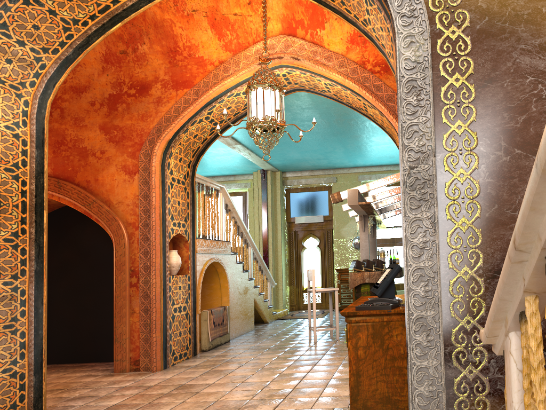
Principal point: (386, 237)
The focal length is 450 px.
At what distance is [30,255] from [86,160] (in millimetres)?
2924

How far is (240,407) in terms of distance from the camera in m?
4.57

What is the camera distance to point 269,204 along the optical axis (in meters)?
13.9

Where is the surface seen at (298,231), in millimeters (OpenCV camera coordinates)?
(-2701, -182, 14650)

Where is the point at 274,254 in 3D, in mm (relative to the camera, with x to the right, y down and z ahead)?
(-3323, 519, 14056)

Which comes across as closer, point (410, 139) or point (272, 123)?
point (410, 139)

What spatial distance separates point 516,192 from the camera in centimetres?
318

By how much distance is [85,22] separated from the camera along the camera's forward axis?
171 inches

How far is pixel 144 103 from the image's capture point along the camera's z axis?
6.74 meters

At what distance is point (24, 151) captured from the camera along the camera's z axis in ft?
14.2

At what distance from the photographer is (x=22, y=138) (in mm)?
4317

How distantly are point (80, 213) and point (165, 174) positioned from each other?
6.45ft

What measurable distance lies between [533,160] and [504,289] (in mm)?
1671

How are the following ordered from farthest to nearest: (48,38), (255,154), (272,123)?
1. (255,154)
2. (272,123)
3. (48,38)

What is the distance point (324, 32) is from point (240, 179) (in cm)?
895

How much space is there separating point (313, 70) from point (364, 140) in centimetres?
473

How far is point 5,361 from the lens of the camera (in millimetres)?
4045

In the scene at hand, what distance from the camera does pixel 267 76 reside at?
553cm

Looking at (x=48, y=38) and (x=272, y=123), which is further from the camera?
(x=272, y=123)

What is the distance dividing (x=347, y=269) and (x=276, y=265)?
2.27 m

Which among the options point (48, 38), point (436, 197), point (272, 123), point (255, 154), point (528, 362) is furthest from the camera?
point (255, 154)

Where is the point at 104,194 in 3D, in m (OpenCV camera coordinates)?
(-4.12, -0.64, 6.71)

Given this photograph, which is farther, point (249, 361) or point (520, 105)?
point (249, 361)
